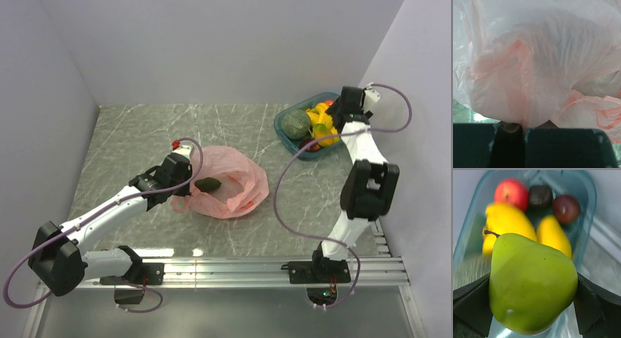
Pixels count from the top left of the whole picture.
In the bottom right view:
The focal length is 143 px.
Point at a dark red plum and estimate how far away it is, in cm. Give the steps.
Position in the image: (566, 208)
Edge pixels: (559, 195), (573, 222)
Span in pixels = √((573 - 559)² + (222 - 195)²) = 30 px
Real span ≈ 5.9 cm
Depth = focal length · real span / span in pixels = 143 · 5.9 / 30 = 28.1 cm
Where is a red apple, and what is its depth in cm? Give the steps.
Position in the image: (511, 192)
Edge pixels: (496, 187), (528, 198)
Span in pixels = √((528 - 496)² + (198 - 187)²) = 34 px
Real span ≈ 7.0 cm
Depth = focal length · real span / span in pixels = 143 · 7.0 / 34 = 29.4 cm
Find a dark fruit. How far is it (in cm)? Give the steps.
Position in the image: (540, 195)
Edge pixels: (528, 196), (552, 195)
Span in pixels = √((552 - 528)² + (196 - 195)²) = 24 px
Real span ≈ 5.0 cm
Depth = focal length · real span / span in pixels = 143 · 5.0 / 24 = 29.8 cm
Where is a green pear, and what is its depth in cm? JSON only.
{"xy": [529, 279], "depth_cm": 9.5}
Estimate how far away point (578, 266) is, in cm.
23.1
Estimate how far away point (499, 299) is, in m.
0.095
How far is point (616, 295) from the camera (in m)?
0.084
